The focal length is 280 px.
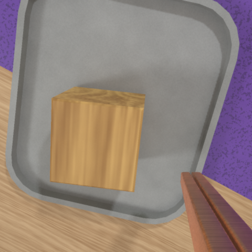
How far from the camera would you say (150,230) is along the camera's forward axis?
8.68 inches

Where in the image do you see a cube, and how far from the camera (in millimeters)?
[96, 138], 148 millimeters

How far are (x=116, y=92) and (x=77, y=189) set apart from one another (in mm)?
83

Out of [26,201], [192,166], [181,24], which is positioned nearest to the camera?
[181,24]

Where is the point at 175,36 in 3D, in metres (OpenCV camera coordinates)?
(0.032, -0.058, 0.176)

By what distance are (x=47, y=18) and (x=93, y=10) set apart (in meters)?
0.031

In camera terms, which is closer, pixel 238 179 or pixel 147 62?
pixel 147 62

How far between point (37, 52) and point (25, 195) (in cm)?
11.3

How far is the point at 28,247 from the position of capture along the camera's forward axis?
9.25 inches

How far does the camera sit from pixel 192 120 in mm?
190

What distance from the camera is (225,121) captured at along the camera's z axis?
0.192m

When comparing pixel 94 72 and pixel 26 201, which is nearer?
pixel 94 72

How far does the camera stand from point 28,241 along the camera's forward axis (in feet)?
0.765

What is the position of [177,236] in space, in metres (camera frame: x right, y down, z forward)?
(0.041, 0.088, 0.220)

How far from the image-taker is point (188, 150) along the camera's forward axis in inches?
7.73

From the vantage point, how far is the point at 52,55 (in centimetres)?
18.6

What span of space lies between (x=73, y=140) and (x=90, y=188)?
7.4cm

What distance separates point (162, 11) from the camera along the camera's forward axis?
173mm

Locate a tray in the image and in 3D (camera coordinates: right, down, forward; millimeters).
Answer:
(126, 59), at (0, -44, 183)
